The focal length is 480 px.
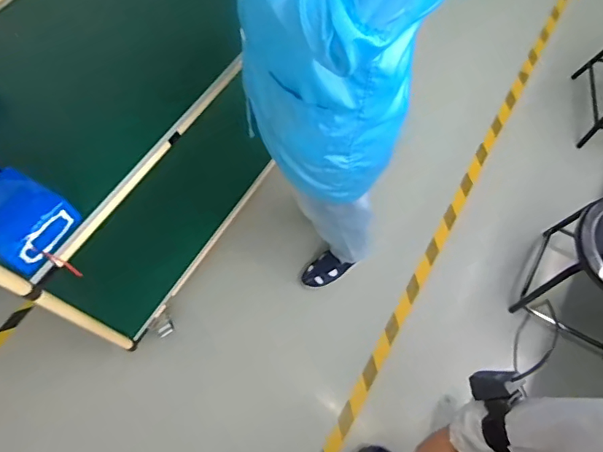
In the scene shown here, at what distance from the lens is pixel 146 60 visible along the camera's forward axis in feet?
3.46

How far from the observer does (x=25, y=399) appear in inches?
62.87

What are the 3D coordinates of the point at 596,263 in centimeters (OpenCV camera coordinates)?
(73.0, 9.3, 113.0)

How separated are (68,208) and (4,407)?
1.00m

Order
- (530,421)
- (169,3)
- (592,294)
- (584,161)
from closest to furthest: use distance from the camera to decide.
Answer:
1. (530,421)
2. (169,3)
3. (592,294)
4. (584,161)

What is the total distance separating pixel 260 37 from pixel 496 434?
656 millimetres

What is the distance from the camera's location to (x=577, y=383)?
134.1 centimetres

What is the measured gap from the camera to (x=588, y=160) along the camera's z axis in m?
1.61

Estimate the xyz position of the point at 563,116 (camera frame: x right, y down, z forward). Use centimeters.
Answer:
(96.4, -40.4, 168.6)

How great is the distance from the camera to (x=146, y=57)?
1.05 meters

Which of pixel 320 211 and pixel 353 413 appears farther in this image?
pixel 353 413

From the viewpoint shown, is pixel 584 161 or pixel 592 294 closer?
pixel 592 294

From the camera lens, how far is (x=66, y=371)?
1.66 metres

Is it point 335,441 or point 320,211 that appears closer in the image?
point 320,211

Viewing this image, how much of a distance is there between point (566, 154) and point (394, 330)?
89.0cm

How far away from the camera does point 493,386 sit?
1.882 ft

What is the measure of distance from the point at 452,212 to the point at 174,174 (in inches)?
36.58

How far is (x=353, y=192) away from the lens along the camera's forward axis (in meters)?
1.01

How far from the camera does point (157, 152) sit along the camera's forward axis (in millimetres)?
1076

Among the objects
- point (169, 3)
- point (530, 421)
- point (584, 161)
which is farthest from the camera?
point (584, 161)

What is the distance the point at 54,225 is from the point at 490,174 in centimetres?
137.5

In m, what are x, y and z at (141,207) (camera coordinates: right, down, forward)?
(-0.472, -0.056, 1.470)

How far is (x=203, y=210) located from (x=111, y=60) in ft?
2.08
